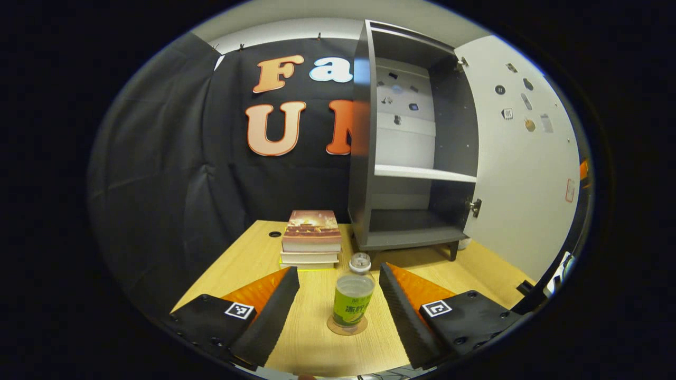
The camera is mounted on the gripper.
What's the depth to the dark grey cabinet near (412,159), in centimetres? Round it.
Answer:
67
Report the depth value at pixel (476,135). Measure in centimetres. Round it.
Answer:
39
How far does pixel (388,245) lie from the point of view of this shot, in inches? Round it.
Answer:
16
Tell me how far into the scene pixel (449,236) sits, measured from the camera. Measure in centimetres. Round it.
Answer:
44
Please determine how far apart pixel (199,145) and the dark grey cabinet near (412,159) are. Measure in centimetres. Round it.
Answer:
109
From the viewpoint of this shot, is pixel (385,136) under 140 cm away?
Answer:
yep
